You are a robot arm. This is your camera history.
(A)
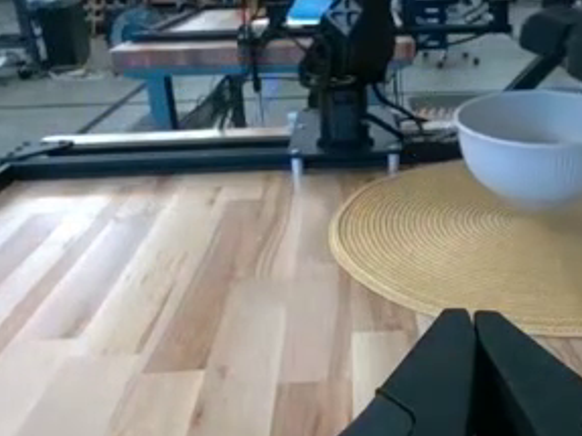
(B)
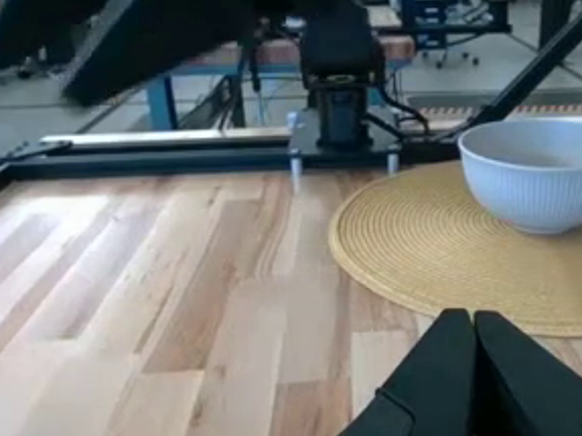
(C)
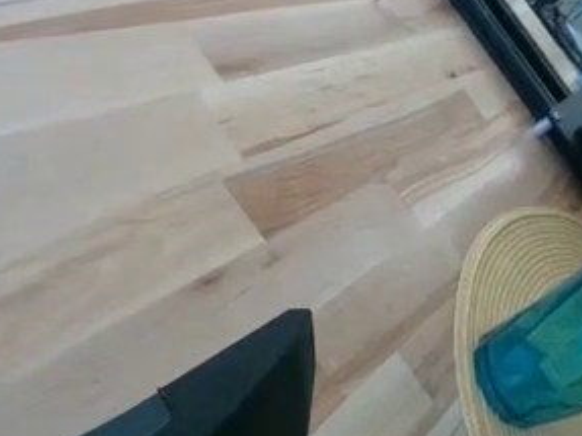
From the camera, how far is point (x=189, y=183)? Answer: approx. 34.7 cm
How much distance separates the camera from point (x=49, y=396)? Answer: approx. 26.2 cm
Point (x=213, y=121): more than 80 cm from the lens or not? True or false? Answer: false
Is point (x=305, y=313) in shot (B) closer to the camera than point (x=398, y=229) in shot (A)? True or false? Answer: true
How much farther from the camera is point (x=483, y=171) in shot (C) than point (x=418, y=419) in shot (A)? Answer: 44.8 cm
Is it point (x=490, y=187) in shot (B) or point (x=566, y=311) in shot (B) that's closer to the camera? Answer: point (x=566, y=311) in shot (B)
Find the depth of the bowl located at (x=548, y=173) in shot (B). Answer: approx. 48.5 cm
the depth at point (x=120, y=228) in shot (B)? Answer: approx. 65.3 cm
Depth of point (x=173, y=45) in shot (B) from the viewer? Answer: approx. 26.1 cm
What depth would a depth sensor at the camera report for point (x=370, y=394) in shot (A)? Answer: approx. 37.9 cm
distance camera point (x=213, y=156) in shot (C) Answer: approx. 36.6 cm
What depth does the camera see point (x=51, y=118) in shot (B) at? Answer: approx. 395.0 cm
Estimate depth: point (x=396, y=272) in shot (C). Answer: approx. 39.7 cm
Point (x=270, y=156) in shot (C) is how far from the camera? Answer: approx. 38.9 cm
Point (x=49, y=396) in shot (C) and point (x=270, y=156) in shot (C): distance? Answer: approx. 17.9 cm
